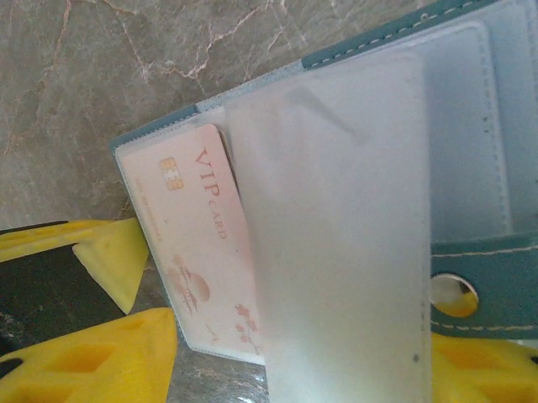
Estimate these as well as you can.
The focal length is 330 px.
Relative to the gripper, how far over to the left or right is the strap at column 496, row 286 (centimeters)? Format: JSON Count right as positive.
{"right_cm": 4.9}
